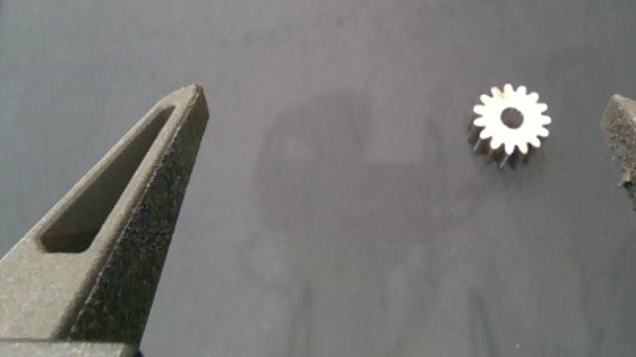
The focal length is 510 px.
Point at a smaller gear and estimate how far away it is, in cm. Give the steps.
Location: (512, 120)
Edge pixels: (489, 158), (527, 94)
Apparent size = sqrt((527 - 489)**2 + (158 - 94)**2) = 74 px
Physical size ~ 4.9 cm
Depth = focal length * physical size / apparent size = 510 * 4.9 / 74 = 33.8 cm
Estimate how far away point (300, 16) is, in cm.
40.9
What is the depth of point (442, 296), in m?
0.322
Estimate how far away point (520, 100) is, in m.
0.339
